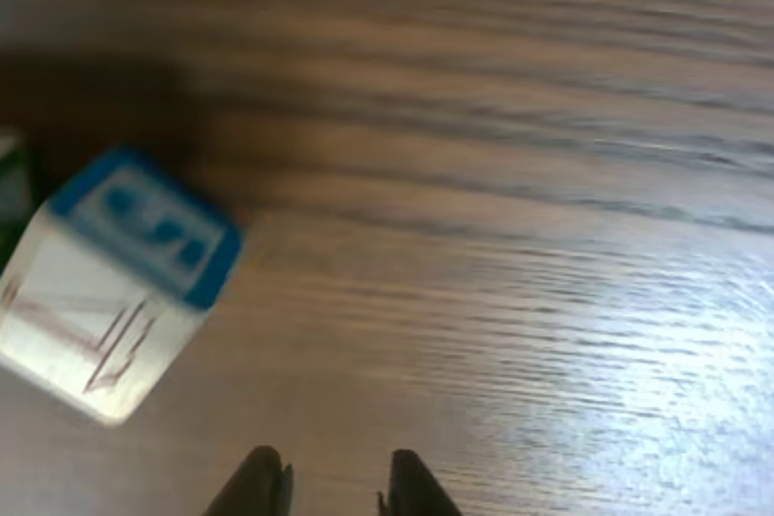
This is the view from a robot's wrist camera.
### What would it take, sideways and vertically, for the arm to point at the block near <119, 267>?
left by 3.2 cm and up by 2.6 cm

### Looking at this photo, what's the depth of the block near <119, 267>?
10.0 cm

